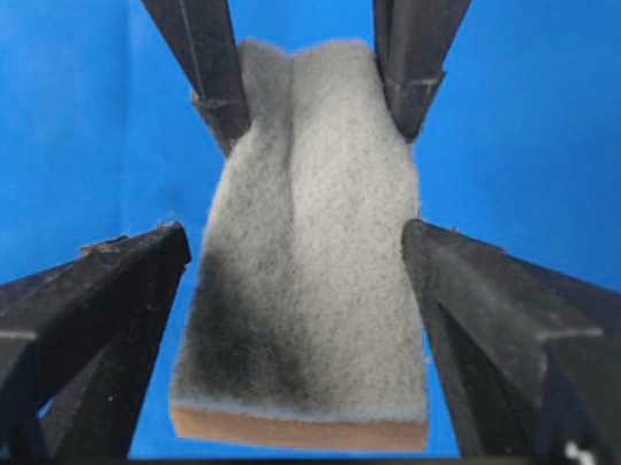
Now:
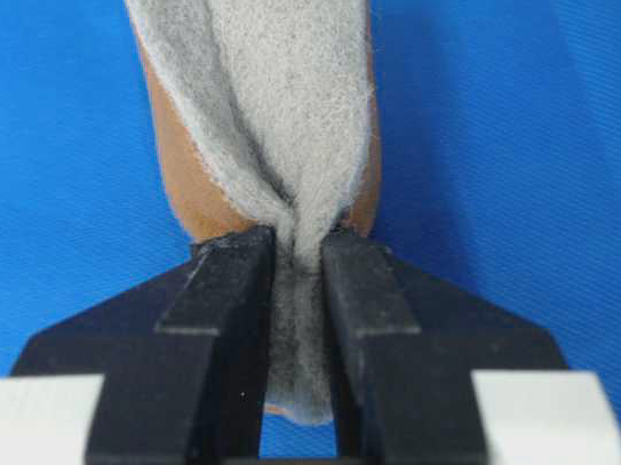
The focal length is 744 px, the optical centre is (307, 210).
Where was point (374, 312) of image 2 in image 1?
on the gripper
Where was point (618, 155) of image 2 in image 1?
out of view
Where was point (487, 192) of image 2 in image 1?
out of view
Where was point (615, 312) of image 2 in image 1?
out of view
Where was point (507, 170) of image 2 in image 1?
out of view
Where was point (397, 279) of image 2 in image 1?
on the gripper
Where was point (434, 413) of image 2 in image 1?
on the gripper
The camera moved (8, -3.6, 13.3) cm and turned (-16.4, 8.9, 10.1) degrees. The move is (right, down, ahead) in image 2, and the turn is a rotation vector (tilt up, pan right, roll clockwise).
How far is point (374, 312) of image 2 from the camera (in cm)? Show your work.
In image 1: it moves with the camera, so can't triangulate
Estimated depth: about 9.1 cm
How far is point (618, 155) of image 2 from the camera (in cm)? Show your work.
In image 1: out of view, so can't triangulate
Estimated depth: about 19.5 cm
